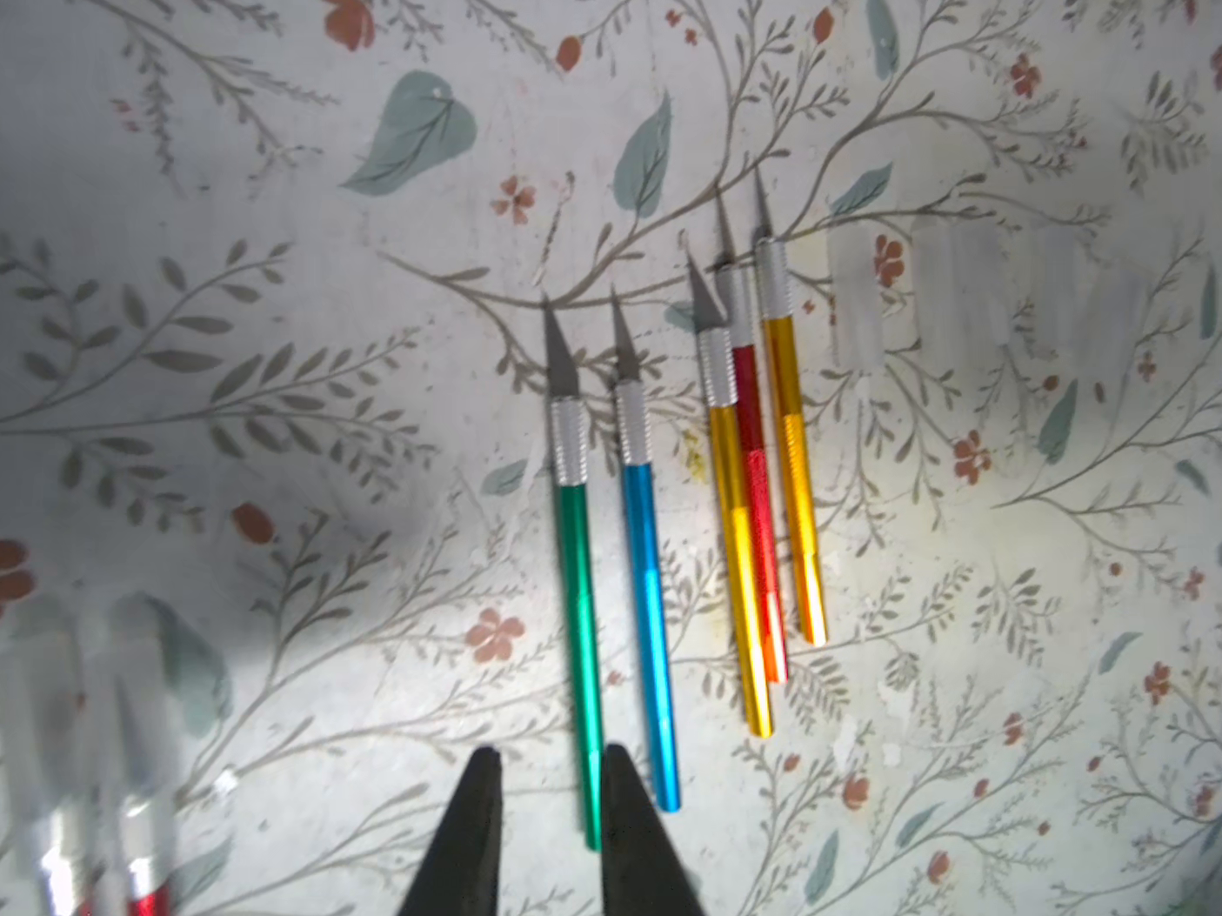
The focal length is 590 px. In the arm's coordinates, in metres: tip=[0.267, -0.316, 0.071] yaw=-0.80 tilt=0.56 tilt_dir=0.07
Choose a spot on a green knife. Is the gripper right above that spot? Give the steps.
Green knife: at (577, 611)
Going straight down, the gripper lands at: (464, 656)
Offset right in the image: about 0.028 m
Offset up in the image: about 0.009 m
Image right, in the arm's axes = (cos(yaw), sin(yaw)) = (cos(-0.80), sin(-0.80)) = (0.697, -0.717)
Image up, in the arm's axes = (-sin(yaw), cos(yaw)) = (0.717, 0.697)
Move = offset right * image right + offset up * image up = 0.028 * (0.697, -0.717) + 0.009 * (0.717, 0.697) = (0.026, -0.014) m
New position = tip + move = (0.267, -0.316) + (0.026, -0.014) = (0.293, -0.330) m
Length of the move = sqrt(0.026^2 + (-0.014)^2) = 0.030 m
Lined up (within 0.02 m)? 0.030 >= 0.02, so no
